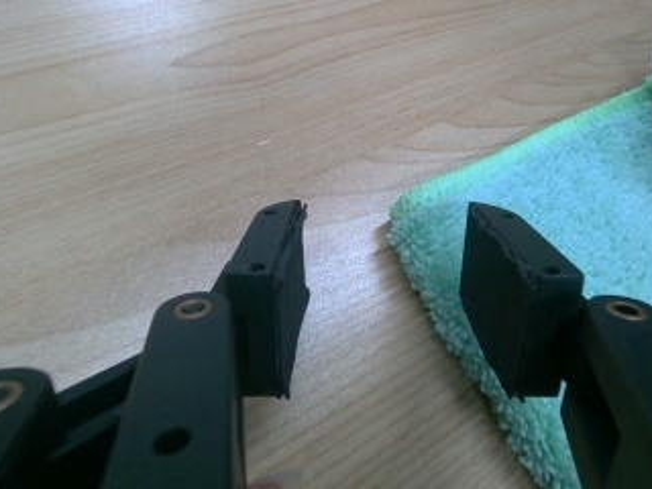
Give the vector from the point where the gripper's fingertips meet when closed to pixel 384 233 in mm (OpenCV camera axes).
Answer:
(5, 1, 19)

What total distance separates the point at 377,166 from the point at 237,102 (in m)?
0.05

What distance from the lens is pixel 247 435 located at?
0.10 metres

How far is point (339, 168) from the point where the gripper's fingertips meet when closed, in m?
0.03

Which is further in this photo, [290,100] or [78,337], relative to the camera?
[290,100]

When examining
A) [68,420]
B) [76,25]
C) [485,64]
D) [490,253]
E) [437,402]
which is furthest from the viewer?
[485,64]

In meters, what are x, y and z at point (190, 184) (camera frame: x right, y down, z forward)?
(-0.036, -0.016, 0.122)

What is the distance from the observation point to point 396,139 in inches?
5.60

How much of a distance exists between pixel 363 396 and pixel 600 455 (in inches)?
2.16

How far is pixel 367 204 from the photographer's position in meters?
0.13

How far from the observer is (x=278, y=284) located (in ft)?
0.25

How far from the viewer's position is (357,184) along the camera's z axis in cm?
13.2

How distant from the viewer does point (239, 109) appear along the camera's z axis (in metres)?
0.14

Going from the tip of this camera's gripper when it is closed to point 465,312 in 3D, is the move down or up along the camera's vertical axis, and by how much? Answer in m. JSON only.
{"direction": "down", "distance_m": 0.020}

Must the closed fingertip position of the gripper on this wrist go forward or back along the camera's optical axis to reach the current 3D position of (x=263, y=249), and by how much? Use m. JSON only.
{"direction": "back", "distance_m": 0.027}

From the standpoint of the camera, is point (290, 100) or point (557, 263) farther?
point (290, 100)

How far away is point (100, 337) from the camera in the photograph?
0.10 meters

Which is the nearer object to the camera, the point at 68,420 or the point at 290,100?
the point at 68,420

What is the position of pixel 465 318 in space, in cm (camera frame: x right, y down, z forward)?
(3.2, 1.7, 10.1)

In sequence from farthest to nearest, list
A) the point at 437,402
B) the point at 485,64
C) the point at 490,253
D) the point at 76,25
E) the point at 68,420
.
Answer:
the point at 485,64 → the point at 76,25 → the point at 437,402 → the point at 490,253 → the point at 68,420

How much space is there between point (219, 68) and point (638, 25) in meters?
0.20

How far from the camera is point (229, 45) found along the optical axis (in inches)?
5.75

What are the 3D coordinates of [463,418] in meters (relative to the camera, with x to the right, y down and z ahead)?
(0.035, 0.044, 0.109)

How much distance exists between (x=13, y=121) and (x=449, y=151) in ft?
0.41

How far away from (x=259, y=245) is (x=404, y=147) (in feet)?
0.25

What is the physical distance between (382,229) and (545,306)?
61 mm

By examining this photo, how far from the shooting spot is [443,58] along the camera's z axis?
0.536 ft
